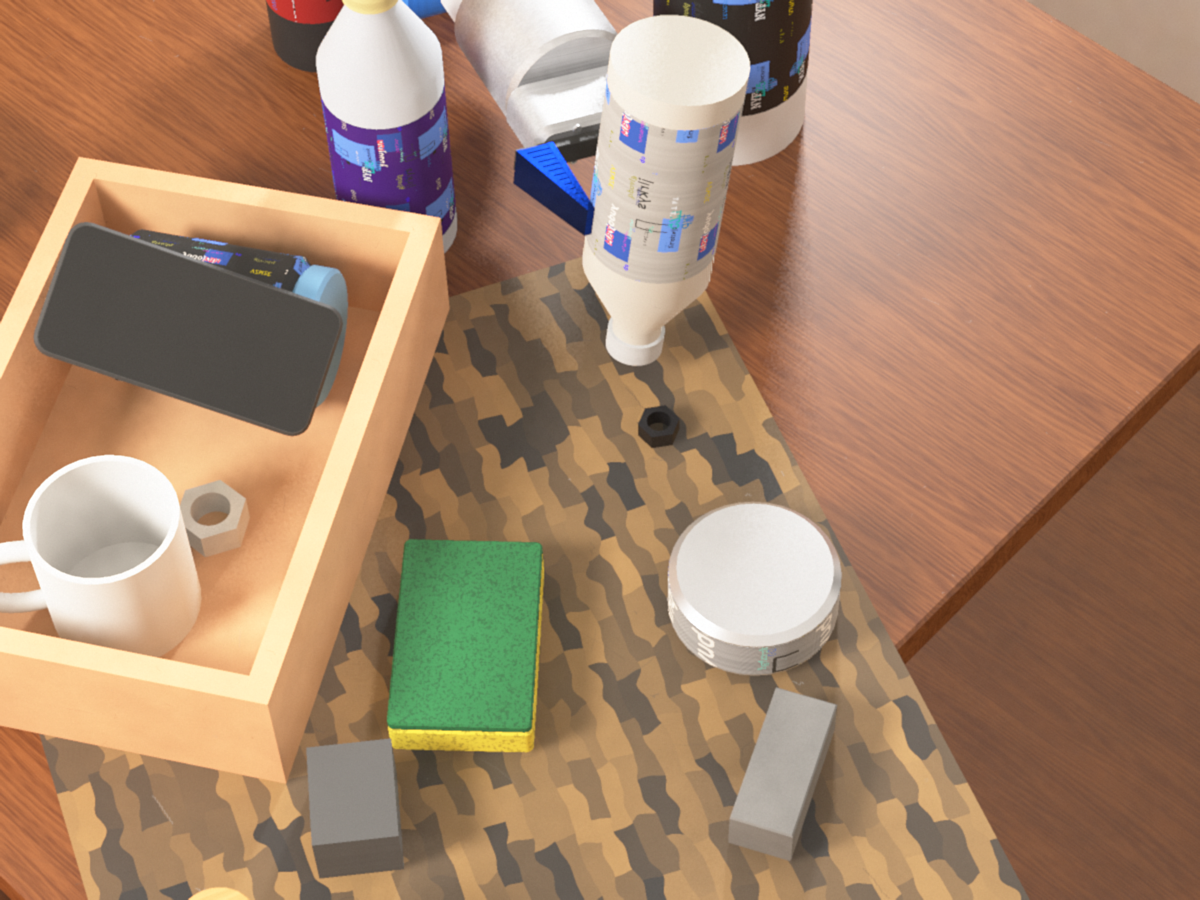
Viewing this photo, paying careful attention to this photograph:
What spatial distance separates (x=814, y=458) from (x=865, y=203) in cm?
18.0

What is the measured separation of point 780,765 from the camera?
3.958ft

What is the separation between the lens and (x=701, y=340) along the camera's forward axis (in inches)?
54.65

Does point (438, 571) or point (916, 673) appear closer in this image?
point (438, 571)

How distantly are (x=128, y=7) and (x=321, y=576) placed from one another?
478 millimetres

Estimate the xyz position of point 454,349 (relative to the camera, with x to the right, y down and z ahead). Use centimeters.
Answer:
(-7.9, -5.4, 138.7)

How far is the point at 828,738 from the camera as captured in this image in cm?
122.6

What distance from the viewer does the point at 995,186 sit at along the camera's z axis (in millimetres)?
1451

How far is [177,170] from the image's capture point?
1.468m

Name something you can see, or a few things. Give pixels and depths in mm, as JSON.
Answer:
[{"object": "block", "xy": [354, 808], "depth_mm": 1187}, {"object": "bottle", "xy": [661, 174], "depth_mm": 1229}]

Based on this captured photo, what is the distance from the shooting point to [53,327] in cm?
126.2

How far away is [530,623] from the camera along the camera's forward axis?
1.254 metres

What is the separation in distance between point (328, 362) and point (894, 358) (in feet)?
1.006

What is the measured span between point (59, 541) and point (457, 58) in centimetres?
41.0

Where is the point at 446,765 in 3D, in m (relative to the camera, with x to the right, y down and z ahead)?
(-0.074, 0.152, 1.238)

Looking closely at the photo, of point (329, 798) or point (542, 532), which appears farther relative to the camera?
point (542, 532)

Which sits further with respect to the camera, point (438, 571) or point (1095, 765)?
point (1095, 765)

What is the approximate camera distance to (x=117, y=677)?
1.186m
